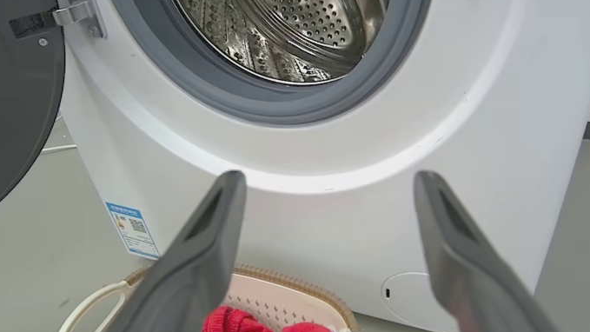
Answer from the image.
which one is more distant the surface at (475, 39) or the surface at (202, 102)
The surface at (202, 102).
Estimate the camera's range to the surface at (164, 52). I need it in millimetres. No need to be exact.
491 mm.
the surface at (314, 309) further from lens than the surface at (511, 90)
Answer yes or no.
Yes.
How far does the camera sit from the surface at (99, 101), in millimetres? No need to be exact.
547 mm.
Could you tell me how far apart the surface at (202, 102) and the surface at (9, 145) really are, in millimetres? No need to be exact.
212 mm.
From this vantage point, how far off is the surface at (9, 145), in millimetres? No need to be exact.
480 mm.
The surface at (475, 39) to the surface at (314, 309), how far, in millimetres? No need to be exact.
337 mm.
